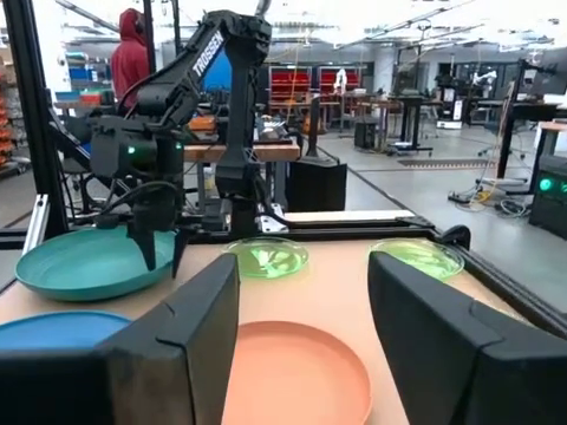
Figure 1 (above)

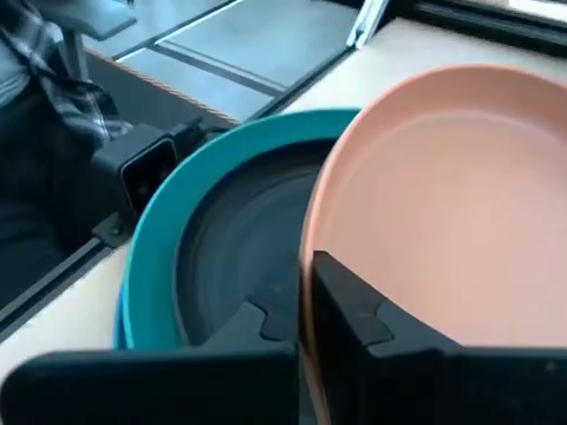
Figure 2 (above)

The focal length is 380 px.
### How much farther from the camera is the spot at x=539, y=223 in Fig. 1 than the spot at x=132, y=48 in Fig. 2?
0.99 m

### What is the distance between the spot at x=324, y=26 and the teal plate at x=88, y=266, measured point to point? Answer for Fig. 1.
approximately 4.75 m

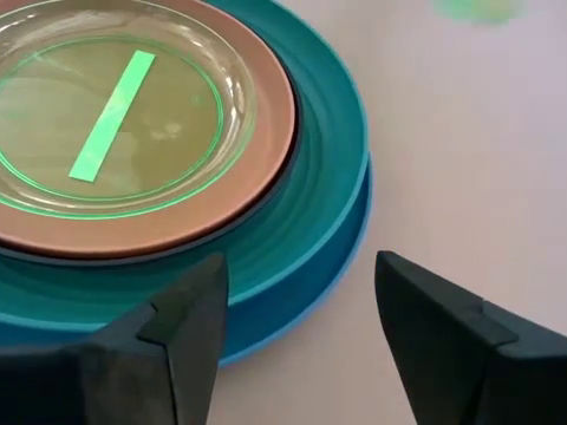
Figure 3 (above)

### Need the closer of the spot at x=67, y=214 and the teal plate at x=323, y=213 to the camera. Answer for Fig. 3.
the spot at x=67, y=214

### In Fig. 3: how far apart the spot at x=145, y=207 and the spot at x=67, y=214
approximately 0.03 m

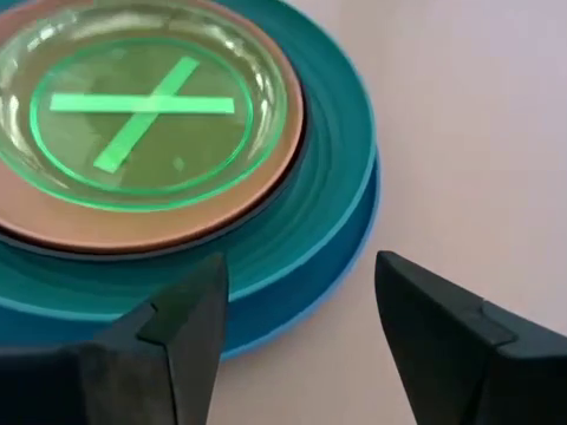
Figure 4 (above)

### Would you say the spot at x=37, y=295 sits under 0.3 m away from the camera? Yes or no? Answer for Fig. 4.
yes

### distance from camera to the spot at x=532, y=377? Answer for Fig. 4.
approximately 0.05 m

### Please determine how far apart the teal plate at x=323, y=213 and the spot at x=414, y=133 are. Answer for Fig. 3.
approximately 0.14 m

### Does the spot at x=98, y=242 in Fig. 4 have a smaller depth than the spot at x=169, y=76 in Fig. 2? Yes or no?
yes

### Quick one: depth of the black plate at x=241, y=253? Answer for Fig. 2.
approximately 0.21 m

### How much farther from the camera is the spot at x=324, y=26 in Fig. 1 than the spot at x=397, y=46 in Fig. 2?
4.19 m

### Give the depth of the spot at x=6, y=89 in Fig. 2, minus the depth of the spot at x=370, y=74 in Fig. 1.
-4.55 m

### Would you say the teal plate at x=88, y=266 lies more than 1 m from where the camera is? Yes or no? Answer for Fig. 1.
no

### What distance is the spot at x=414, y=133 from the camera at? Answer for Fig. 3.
approximately 0.30 m

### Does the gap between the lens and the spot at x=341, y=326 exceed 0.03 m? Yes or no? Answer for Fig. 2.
yes

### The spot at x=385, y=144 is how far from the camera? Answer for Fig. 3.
approximately 0.28 m

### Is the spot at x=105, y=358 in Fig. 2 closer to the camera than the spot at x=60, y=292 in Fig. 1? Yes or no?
yes

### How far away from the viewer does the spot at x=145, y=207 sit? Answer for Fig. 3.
approximately 0.17 m

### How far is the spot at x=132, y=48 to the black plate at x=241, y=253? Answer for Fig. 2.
approximately 2.56 m

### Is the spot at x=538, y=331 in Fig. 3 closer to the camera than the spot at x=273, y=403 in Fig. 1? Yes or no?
yes

